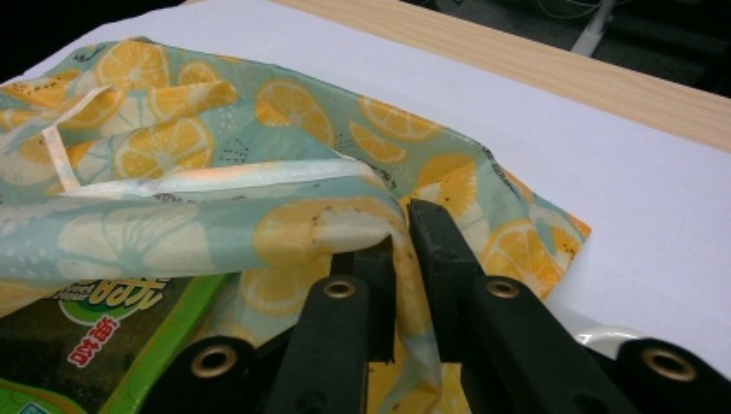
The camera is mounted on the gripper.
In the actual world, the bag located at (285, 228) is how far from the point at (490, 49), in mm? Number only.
306
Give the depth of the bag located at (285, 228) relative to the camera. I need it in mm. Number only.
95
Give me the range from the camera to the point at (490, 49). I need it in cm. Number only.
33.0
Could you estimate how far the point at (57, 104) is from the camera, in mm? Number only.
219
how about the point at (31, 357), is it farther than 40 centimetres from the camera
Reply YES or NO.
NO
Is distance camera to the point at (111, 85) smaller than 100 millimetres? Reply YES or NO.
NO
